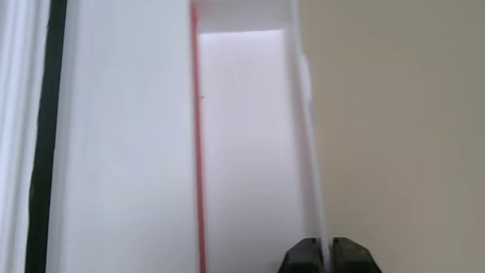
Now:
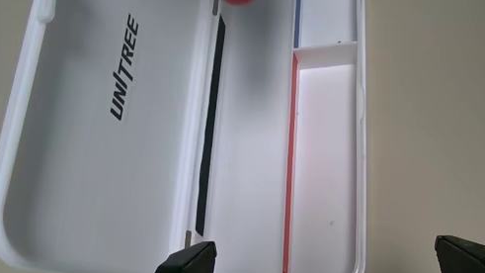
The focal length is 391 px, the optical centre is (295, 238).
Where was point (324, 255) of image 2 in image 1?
out of view
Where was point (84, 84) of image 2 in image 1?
out of view
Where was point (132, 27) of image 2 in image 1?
out of view
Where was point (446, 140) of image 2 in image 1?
out of view
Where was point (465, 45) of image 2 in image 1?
out of view
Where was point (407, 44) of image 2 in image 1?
out of view
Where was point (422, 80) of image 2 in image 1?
out of view
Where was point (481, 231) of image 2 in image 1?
out of view
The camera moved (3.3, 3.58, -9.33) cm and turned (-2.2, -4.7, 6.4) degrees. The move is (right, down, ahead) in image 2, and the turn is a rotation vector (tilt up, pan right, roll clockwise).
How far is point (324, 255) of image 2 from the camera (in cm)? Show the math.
In image 1: out of view, so can't triangulate
Depth by eye ≈ 19.2 cm
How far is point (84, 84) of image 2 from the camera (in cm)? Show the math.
In image 1: out of view, so can't triangulate
Depth by eye ≈ 15.7 cm
